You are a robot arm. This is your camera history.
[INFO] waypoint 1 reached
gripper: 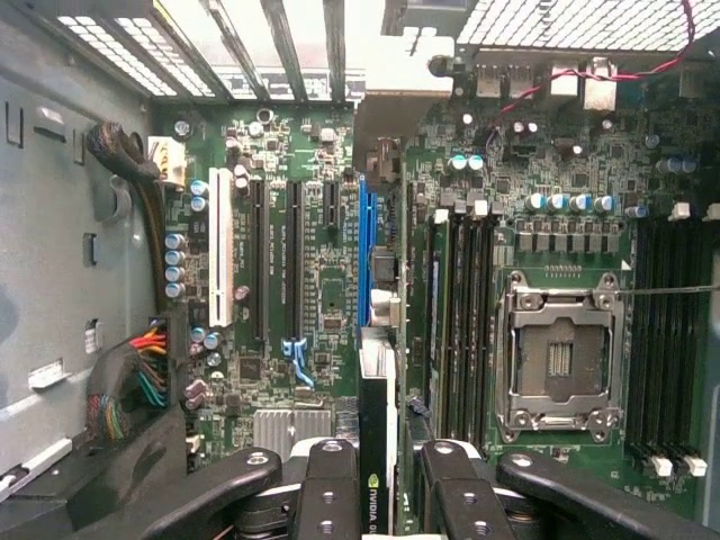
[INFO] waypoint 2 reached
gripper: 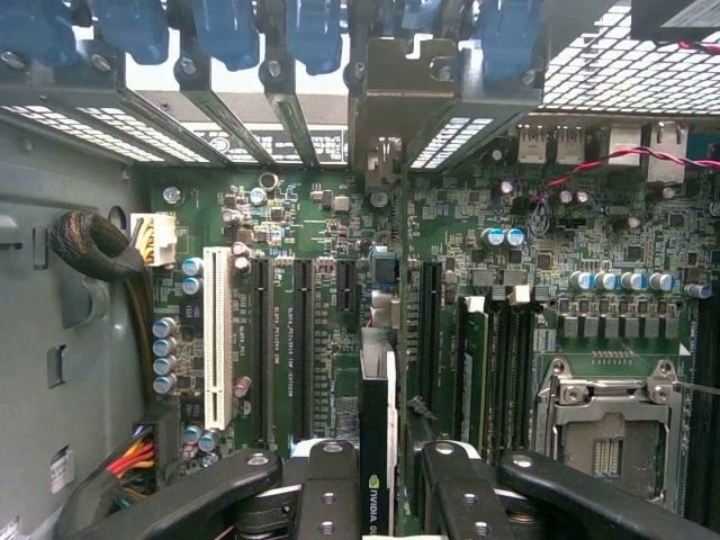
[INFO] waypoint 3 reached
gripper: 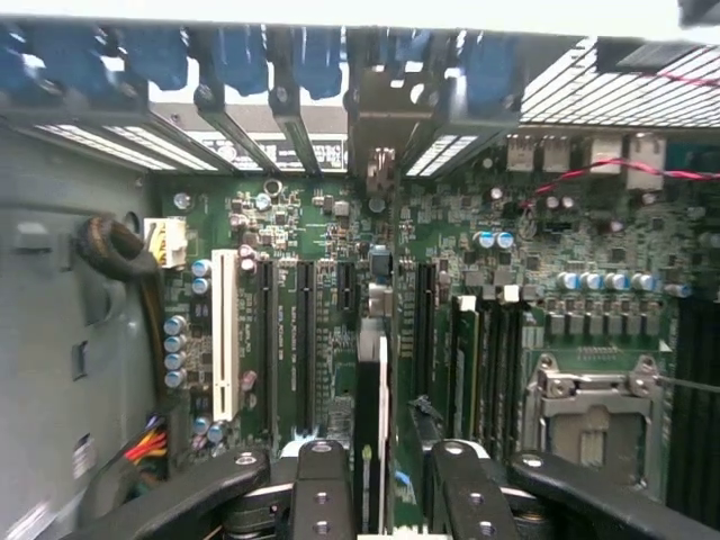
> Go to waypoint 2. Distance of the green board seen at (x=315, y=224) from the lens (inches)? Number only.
8.5
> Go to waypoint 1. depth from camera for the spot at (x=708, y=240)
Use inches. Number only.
10.0
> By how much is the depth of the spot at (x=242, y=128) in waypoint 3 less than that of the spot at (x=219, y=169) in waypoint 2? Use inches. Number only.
2.9
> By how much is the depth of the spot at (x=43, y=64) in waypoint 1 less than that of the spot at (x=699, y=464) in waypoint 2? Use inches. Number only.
2.7
